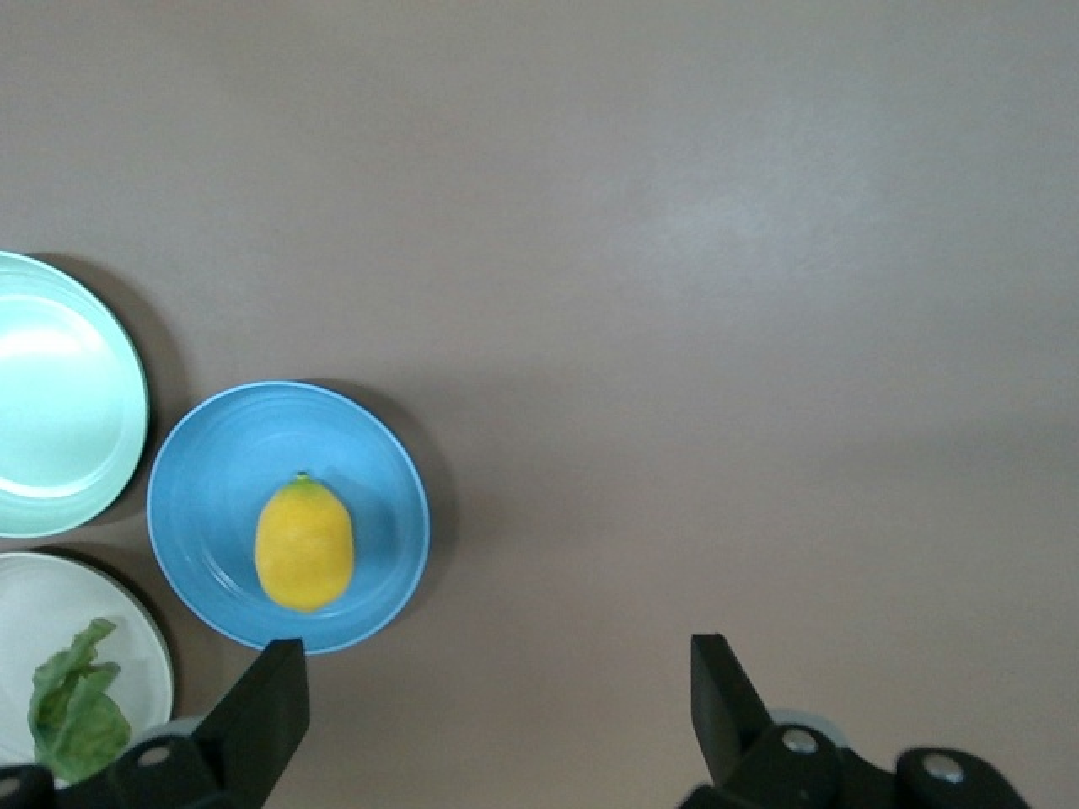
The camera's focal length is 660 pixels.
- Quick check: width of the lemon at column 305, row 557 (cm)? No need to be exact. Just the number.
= 6
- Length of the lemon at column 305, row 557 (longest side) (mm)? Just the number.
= 89
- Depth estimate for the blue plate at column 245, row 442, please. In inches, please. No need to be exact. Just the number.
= 18
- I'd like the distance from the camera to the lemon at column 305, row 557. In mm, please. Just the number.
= 415
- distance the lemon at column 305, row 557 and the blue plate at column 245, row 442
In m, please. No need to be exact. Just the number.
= 0.10
